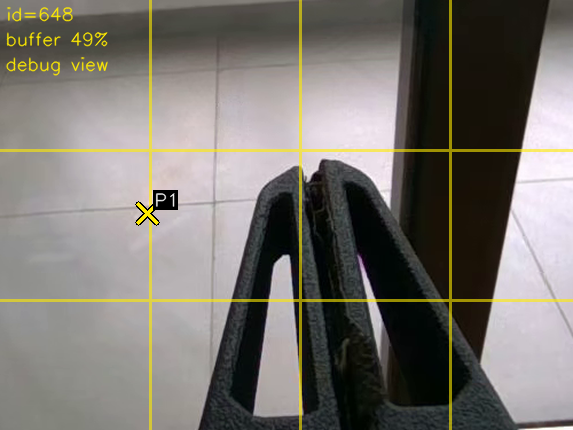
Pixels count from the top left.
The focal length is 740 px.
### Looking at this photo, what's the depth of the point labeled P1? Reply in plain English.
1.54 metres or so.

